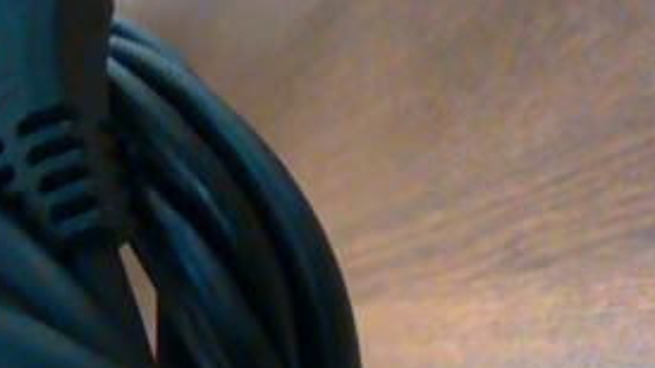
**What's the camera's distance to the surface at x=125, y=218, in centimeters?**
10.7 cm

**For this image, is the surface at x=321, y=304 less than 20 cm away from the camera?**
yes

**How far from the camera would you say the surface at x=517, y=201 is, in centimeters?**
32.7 cm

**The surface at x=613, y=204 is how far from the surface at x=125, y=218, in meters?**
0.222 m

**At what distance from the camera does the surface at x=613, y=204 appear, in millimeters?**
287 mm

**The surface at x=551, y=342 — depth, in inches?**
12.1 in

